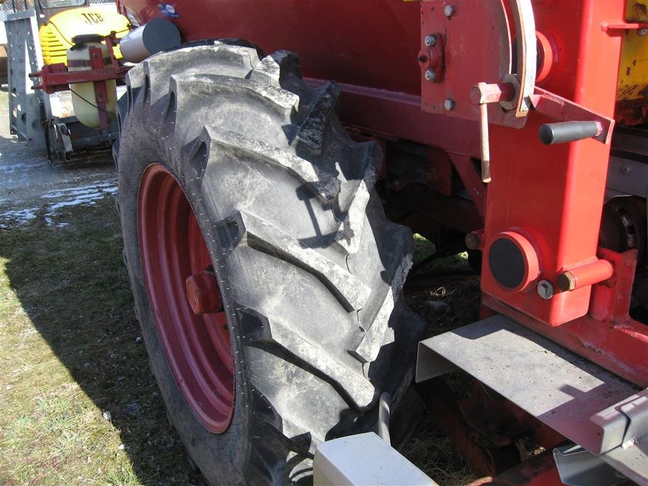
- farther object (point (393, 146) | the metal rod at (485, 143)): Point (393, 146)
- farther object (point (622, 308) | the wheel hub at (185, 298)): The wheel hub at (185, 298)
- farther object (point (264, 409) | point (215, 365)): Point (215, 365)
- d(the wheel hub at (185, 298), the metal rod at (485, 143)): 1.29 m
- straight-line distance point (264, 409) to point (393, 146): 0.80 m
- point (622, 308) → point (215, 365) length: 1.19 m
